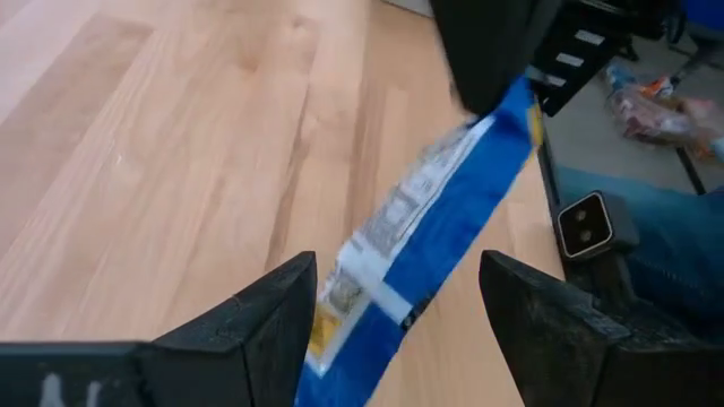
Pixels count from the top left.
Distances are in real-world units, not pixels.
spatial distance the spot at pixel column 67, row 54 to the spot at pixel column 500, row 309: 35.4 centimetres
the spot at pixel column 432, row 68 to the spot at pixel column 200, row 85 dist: 23.0 centimetres
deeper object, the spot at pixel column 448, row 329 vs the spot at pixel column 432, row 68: the spot at pixel column 432, row 68
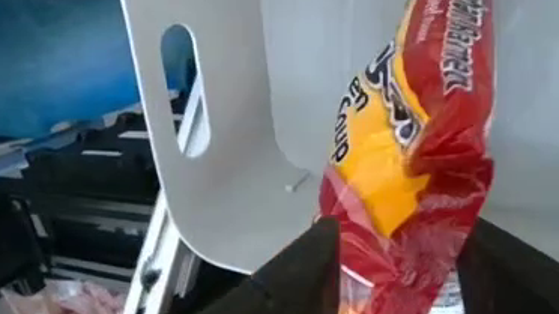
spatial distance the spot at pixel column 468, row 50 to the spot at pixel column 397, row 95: 2.2 centimetres
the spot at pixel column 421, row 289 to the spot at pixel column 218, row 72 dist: 15.4 centimetres
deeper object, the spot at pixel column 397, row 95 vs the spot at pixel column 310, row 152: the spot at pixel column 310, row 152
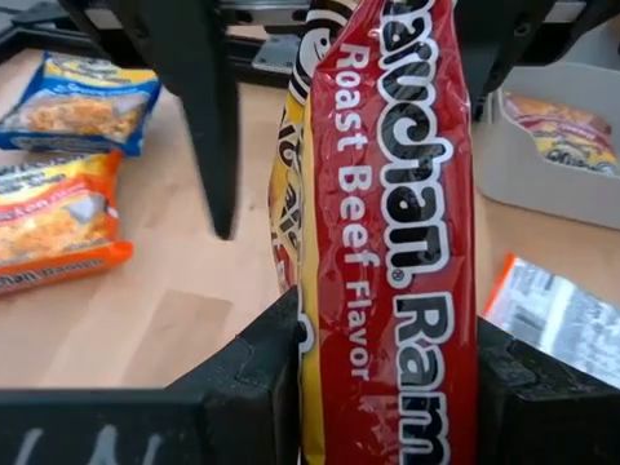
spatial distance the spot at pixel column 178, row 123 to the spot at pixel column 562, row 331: 37.5 centimetres
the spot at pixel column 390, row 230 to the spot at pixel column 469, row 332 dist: 2.0 centimetres
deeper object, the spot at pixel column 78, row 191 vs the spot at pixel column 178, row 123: the spot at pixel column 178, row 123
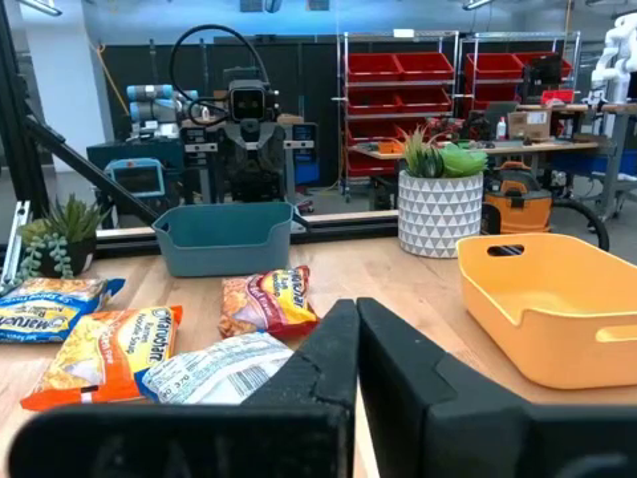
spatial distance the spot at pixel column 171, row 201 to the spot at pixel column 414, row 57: 258.3 centimetres
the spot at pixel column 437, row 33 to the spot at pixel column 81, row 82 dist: 350.4 centimetres
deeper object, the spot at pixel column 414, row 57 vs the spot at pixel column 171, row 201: the spot at pixel column 414, row 57
